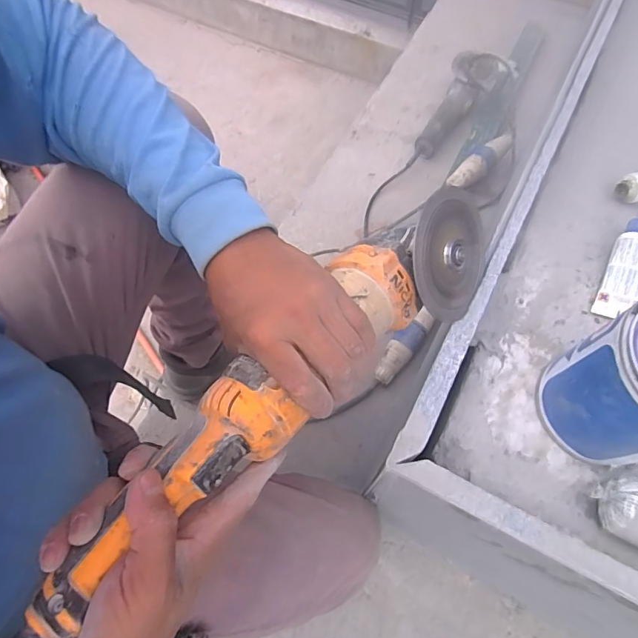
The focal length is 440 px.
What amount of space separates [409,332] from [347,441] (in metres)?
0.225

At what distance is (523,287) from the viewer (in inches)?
17.37

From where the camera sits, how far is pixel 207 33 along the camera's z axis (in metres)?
2.385

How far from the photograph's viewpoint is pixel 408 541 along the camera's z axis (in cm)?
67.5

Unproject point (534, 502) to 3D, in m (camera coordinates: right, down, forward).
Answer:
(0.173, 0.148, 0.344)

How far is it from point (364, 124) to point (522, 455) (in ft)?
3.155

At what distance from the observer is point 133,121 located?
0.317 m

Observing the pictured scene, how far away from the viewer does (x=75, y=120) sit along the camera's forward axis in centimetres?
32.8

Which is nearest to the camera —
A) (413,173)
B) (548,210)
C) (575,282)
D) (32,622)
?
(32,622)

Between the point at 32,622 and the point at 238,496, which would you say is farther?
the point at 238,496

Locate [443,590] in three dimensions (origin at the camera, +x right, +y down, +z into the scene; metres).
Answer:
(0.193, 0.419, 0.660)

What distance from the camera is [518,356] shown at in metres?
0.402

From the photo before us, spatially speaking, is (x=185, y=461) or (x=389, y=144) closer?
(x=185, y=461)

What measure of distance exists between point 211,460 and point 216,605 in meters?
0.264

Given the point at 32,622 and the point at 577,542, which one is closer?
the point at 32,622

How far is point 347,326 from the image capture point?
290 mm

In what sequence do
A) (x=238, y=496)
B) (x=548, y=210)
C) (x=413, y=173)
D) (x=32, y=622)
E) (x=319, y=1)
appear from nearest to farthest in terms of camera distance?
(x=32, y=622)
(x=238, y=496)
(x=548, y=210)
(x=413, y=173)
(x=319, y=1)

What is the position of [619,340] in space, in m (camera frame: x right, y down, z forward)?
(0.194, 0.014, 0.280)

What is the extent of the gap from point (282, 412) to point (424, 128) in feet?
3.315

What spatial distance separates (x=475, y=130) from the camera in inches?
42.11

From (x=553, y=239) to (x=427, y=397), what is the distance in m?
0.250

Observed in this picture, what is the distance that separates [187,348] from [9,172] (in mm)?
1648

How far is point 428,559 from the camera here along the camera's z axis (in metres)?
0.676
